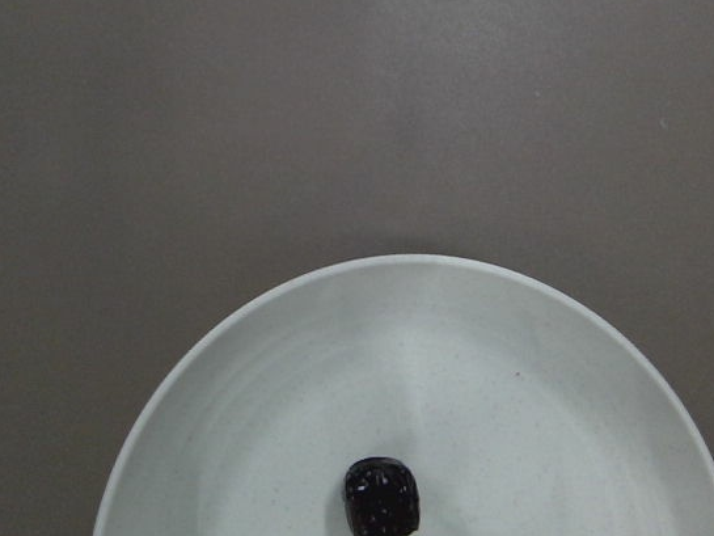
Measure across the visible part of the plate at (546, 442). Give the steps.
Physical span ≈ 16.9 cm
Opposite edges: (146, 406), (683, 406)
Apparent span = 683 − 146 = 537 px
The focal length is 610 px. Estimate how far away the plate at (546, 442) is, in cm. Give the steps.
Depth = focal length × physical span ÷ apparent span = 610 × 16.9 ÷ 537 = 19.2 cm
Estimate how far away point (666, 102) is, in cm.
24.8
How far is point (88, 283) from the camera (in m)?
0.22
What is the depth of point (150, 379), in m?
0.21
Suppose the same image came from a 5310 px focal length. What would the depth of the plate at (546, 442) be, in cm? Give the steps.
Depth = focal length × physical span ÷ apparent span = 5310 × 16.9 ÷ 537 = 167.1 cm
